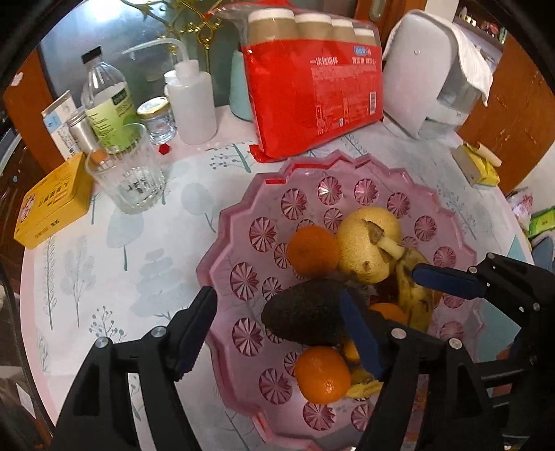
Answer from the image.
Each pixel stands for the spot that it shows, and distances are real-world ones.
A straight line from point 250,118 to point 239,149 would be 7 cm long.
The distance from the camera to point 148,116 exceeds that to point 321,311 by 10 cm.
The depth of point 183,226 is 22 cm.
